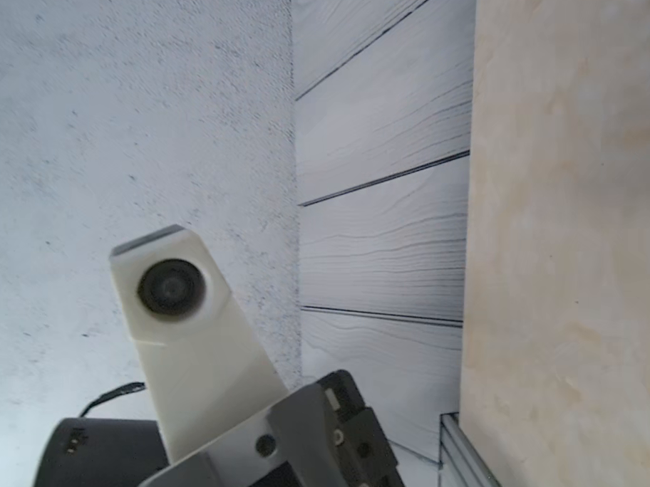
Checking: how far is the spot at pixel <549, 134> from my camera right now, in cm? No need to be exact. Looks like 38cm.
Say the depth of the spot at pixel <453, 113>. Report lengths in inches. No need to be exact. The spot at pixel <453, 113> sits about 24in away.
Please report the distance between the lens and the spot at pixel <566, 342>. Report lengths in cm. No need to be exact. Roughly 36cm.
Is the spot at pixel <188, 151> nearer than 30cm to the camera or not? nope
